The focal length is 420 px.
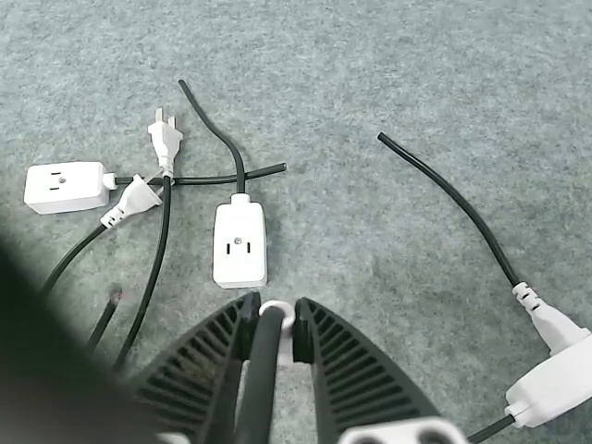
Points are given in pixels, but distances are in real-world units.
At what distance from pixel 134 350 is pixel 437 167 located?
0.719ft

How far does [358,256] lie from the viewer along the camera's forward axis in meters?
0.25

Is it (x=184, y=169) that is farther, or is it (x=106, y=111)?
(x=106, y=111)

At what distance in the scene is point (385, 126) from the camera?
0.945 feet

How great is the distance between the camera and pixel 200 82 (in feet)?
1.08

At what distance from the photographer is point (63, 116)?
1.100 feet

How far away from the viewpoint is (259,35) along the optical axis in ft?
1.12

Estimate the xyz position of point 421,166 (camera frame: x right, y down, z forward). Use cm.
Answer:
(7.5, -3.6, 26.9)

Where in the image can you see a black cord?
(260, 362)

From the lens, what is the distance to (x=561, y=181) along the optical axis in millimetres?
254

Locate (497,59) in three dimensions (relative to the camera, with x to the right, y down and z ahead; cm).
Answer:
(13.7, -11.6, 29.8)

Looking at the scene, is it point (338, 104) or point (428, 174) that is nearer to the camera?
point (428, 174)

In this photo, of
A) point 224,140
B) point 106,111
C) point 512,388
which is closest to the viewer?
point 512,388

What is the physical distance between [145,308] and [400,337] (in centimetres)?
15.3

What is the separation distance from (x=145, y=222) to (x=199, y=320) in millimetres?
81

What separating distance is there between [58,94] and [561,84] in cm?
38.1

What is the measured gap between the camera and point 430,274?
0.24m

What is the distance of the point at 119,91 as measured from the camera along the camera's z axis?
13.26 inches
